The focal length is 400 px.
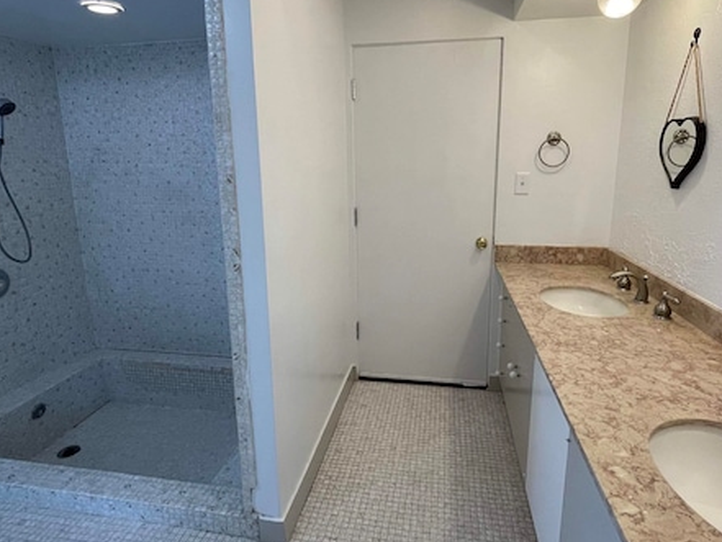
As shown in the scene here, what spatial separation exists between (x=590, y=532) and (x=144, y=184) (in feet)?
9.16

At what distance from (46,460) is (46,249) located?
121 cm

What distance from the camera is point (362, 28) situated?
2.13m

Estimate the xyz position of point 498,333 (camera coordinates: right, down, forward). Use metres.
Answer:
(0.85, 0.36, 2.47)

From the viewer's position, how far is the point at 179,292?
2785 mm

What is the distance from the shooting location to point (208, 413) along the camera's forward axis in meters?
2.71

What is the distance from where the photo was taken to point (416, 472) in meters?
1.94

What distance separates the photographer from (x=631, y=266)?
191 centimetres

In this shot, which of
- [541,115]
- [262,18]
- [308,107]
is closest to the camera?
[262,18]

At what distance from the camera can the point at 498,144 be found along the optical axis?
2.18 m

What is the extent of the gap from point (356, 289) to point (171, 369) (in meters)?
1.34

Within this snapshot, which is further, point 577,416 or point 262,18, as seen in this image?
point 262,18

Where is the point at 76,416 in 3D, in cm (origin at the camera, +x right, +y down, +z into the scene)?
(-175, 87, 264)

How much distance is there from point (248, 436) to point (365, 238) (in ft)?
4.37

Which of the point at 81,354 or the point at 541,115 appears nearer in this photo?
the point at 541,115

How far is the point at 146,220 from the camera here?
106 inches

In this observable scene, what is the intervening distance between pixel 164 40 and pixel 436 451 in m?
2.74

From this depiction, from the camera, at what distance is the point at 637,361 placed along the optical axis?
1232 millimetres

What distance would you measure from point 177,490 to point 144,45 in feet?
7.94

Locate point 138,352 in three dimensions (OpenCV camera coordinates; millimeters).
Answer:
(-1537, 544, 2914)

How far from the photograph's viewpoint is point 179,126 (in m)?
2.49

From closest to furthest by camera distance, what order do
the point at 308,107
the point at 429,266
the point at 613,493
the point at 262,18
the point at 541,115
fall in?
1. the point at 613,493
2. the point at 262,18
3. the point at 308,107
4. the point at 541,115
5. the point at 429,266

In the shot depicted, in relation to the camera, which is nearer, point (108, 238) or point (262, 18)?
point (262, 18)
